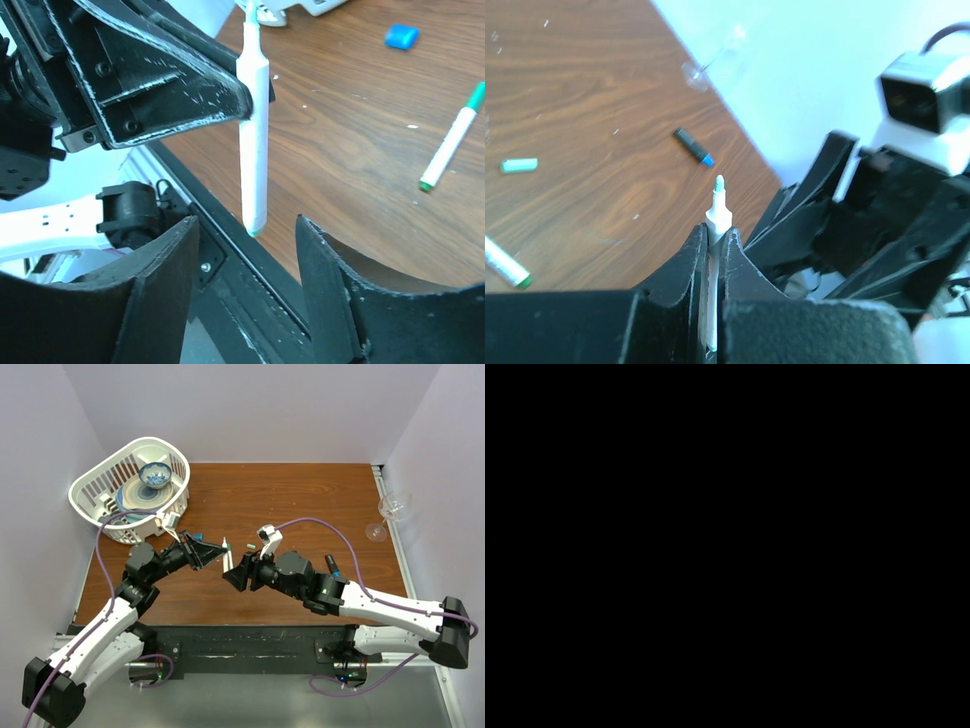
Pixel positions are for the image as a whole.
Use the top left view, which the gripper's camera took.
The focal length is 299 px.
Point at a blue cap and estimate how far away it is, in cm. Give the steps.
Position in the image: (400, 36)
Edge pixels: (385, 33), (416, 40)
Size in pixels = sqrt((416 - 385)**2 + (40 - 33)**2) = 32 px
Actual size ~ 3.6 cm
Depth = focal length * actual size / size in pixels = 299 * 3.6 / 32 = 33.6 cm
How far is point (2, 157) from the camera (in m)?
0.21
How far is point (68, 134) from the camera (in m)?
0.15
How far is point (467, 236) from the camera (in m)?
0.28
